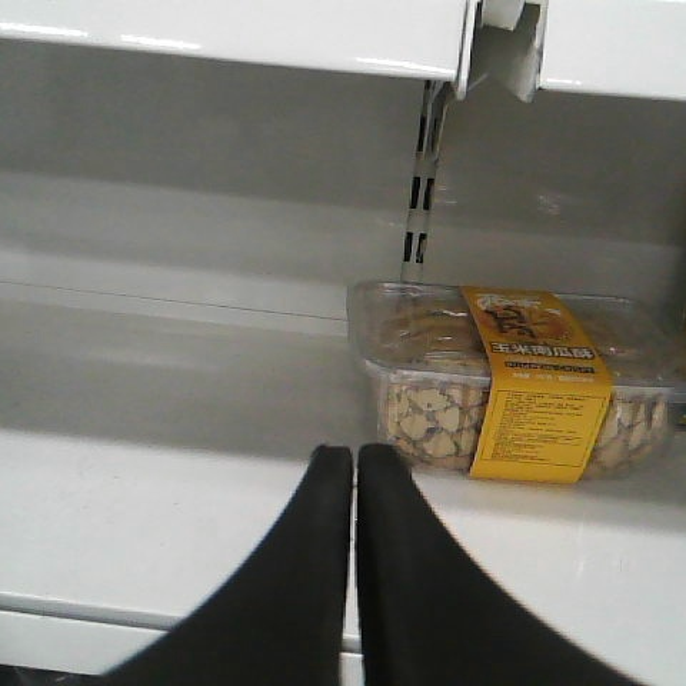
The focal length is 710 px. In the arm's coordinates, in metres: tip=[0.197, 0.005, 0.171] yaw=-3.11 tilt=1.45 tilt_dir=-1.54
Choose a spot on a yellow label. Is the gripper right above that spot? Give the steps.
Yellow label: at (512, 378)
Going straight down, the gripper lands at: (337, 633)
Gap right in the image ~ 0.111 m
Gap up in the image ~ 0.269 m
Image right, in the arm's axes = (cos(yaw), sin(yaw)) = (cos(-3.11), sin(-3.11)) = (-1.000, -0.032)
Image up, in the arm's axes = (-sin(yaw), cos(yaw)) = (0.032, -1.000)
Move = gap right * image right + gap up * image up = 0.111 * (-1.000, -0.032) + 0.269 * (0.032, -1.000) = (-0.102, -0.273) m
Goal = tip + move = (0.197, 0.005) + (-0.102, -0.273) = (0.095, -0.268) m
Distance to move = sqrt((-0.102)**2 + (-0.273)**2) = 0.291 m
Lined up (within 0.02 m)? 0.291 >= 0.02, so no
